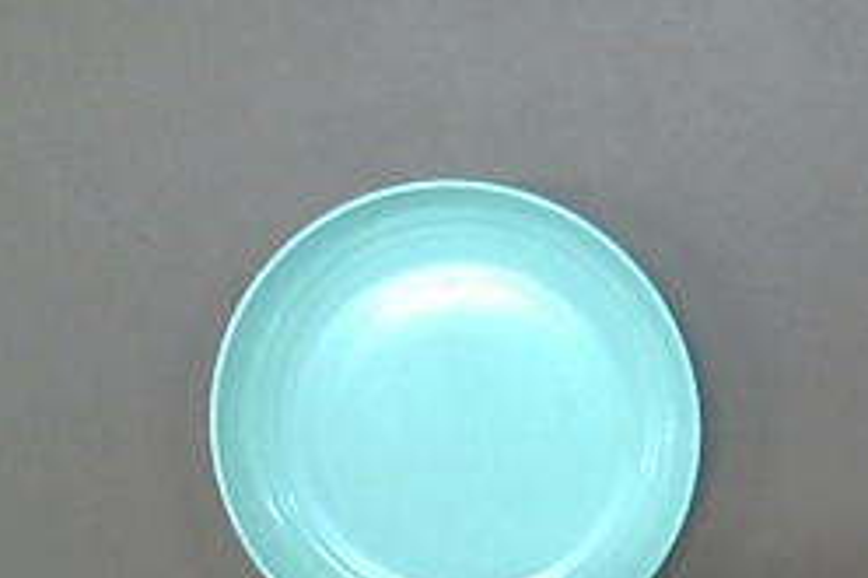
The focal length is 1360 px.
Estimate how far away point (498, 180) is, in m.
0.551
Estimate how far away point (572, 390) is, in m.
0.555
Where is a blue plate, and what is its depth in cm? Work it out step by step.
Location: (456, 404)
Endpoints: (211, 427), (698, 427)
Size in the image = 698 − 211 = 487 px
True size ≈ 19.6 cm
Depth = focal length × true size / size in the image = 1360 × 19.6 / 487 = 54.7 cm
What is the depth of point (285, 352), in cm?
55.4
